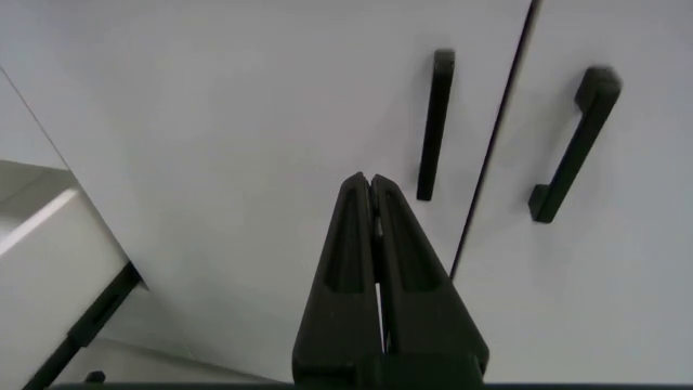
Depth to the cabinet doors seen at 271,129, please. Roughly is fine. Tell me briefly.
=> About 275 millimetres.
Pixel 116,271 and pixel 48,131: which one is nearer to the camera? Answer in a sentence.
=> That's pixel 48,131.
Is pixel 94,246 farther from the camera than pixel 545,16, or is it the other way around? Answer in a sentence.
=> It's pixel 94,246.
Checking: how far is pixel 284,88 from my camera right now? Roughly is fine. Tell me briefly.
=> Around 248 millimetres.
